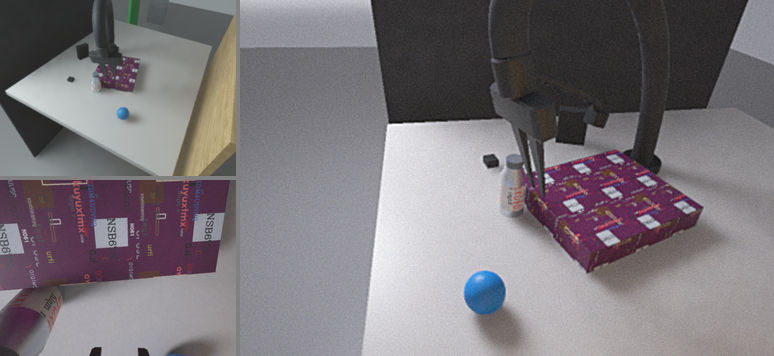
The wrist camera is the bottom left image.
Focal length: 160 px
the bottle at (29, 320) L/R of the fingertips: left
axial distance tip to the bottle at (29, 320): 1.3 centimetres
